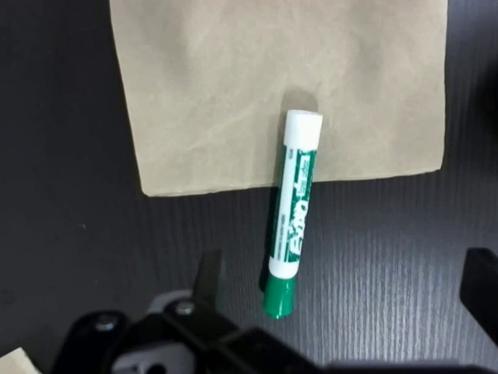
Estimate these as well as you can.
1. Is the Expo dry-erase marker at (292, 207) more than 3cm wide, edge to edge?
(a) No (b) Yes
(a) No
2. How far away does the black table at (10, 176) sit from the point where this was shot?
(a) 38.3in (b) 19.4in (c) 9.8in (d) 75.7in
(c) 9.8in
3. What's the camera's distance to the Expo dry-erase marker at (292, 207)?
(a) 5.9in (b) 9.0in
(b) 9.0in
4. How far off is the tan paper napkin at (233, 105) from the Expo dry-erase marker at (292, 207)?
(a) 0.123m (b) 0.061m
(b) 0.061m
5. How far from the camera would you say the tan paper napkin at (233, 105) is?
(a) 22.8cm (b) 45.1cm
(a) 22.8cm
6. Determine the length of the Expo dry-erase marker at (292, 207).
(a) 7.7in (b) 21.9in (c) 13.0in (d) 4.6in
(d) 4.6in
